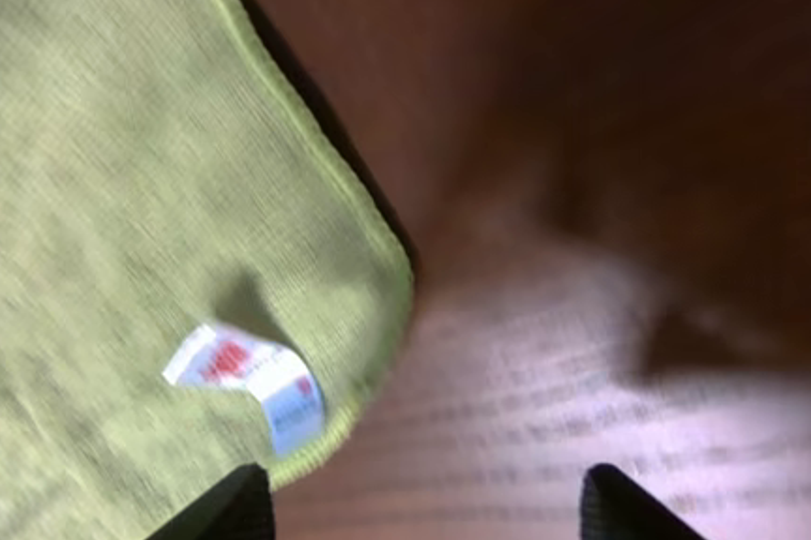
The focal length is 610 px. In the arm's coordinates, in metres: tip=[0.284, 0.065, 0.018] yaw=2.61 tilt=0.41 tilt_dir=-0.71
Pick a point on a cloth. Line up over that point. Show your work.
Cloth: pixel (94, 192)
Spot straight below the gripper: (481, 412)
Offset right in the picture ≈ -0.099 m
Offset up in the picture ≈ 0.036 m
Picture right, in the arm's axes = (cos(yaw), sin(yaw)) = (cos(2.61), sin(2.61)) = (-0.862, 0.507)
Picture up, in the arm's axes = (-sin(yaw), cos(yaw)) = (-0.507, -0.862)
Move = offset right * picture right + offset up * picture up = -0.099 * (-0.862, 0.507) + 0.036 * (-0.507, -0.862) = (0.067, -0.081) m
Goal = tip + move = (0.284, 0.065) + (0.067, -0.081) = (0.351, -0.016) m
Length of the move = sqrt(0.067^2 + (-0.081)^2) = 0.105 m
Already lined up (within 0.02 m)? 0.105 >= 0.02, so no
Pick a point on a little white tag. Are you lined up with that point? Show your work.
Little white tag: pixel (224, 360)
Spot straight below the gripper: (481, 412)
Offset right in the picture ≈ -0.066 m
Offset up in the picture ≈ -0.003 m
Picture right, in the arm's axes = (cos(yaw), sin(yaw)) = (cos(2.61), sin(2.61)) = (-0.862, 0.507)
Picture up, in the arm's axes = (-sin(yaw), cos(yaw)) = (-0.507, -0.862)
Move = offset right * picture right + offset up * picture up = -0.066 * (-0.862, 0.507) + (-0.003) * (-0.507, -0.862) = (0.058, -0.031) m
Goal = tip + move = (0.284, 0.065) + (0.058, -0.031) = (0.342, 0.034) m
Length of the move = sqrt(0.058^2 + (-0.031)^2) = 0.066 m
Lined up (within 0.02 m)? 0.066 >= 0.02, so no
